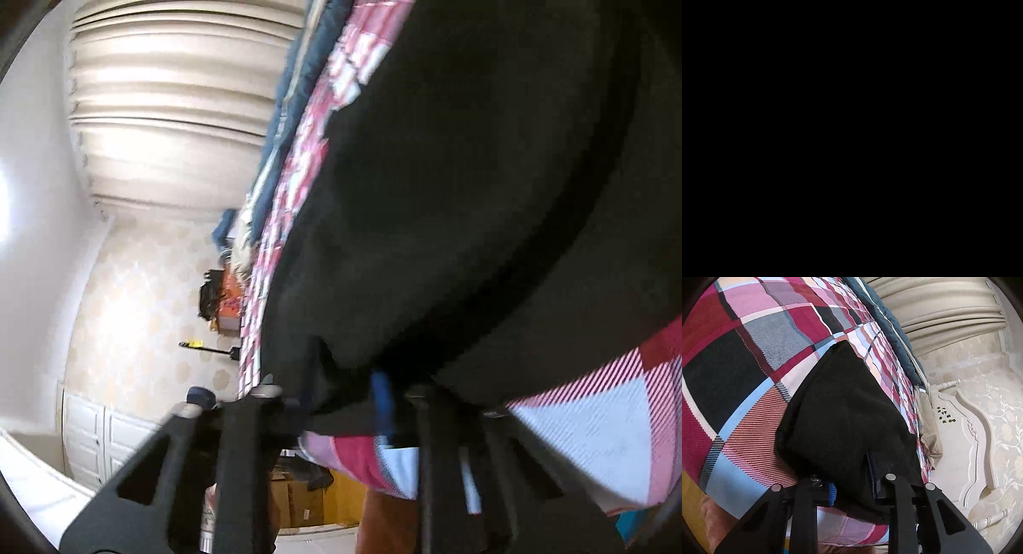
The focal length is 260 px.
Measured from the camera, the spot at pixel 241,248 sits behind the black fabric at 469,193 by 1.30m.
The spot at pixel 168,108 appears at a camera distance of 1.22m.
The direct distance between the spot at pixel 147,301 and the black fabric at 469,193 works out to 2.58m.
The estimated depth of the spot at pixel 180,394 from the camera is 1.69m.
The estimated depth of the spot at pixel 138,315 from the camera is 1.80m.
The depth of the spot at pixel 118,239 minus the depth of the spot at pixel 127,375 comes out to 0.40m.
